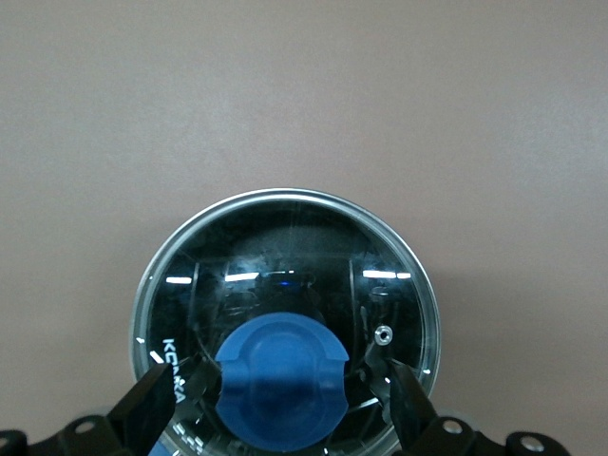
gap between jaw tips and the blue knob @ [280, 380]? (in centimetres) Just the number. 0.9
